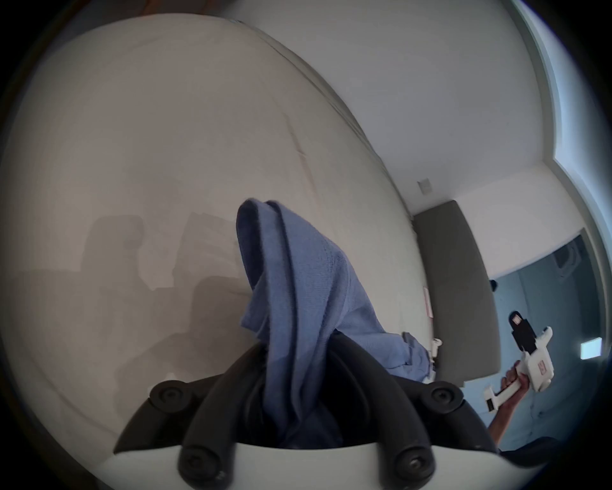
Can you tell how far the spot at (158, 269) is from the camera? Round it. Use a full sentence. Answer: From the viewpoint of this photo, the spot at (158, 269) is 10cm away.
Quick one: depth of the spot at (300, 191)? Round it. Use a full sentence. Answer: The z-distance from the camera to the spot at (300, 191) is 26cm.
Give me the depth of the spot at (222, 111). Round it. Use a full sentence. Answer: The distance between the lens and the spot at (222, 111) is 19cm.
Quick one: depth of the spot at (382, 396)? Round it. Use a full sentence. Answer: By my estimate, the spot at (382, 396) is 4cm from the camera.
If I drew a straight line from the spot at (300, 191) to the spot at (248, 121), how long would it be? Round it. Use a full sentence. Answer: The vector from the spot at (300, 191) to the spot at (248, 121) has a length of 14cm.
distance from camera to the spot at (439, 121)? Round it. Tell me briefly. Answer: The depth of the spot at (439, 121) is 85cm.
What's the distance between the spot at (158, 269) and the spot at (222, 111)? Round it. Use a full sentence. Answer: The direct distance between the spot at (158, 269) and the spot at (222, 111) works out to 22cm.
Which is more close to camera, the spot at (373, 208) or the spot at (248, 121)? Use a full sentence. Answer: In the depth comparison of the spot at (373, 208) and the spot at (248, 121), the closer one is the spot at (248, 121).
